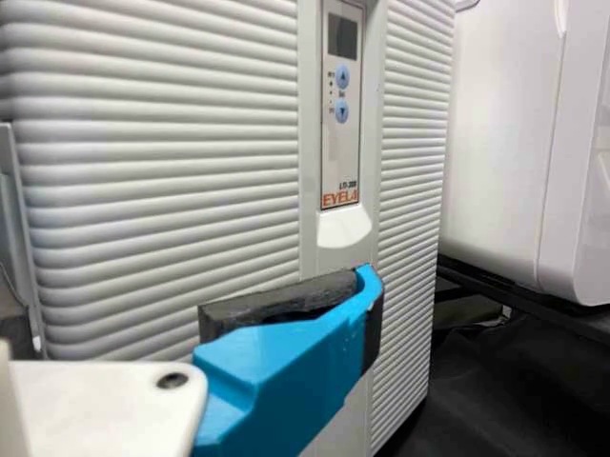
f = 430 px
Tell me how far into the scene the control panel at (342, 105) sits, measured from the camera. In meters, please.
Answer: 0.244 m
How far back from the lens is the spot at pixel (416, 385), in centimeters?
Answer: 38.8 cm
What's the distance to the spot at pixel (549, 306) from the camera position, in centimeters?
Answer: 34.3 cm
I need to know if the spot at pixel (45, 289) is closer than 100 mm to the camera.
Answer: nope
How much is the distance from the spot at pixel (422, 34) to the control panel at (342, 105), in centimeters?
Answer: 10.5 cm
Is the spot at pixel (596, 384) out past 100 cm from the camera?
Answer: nope
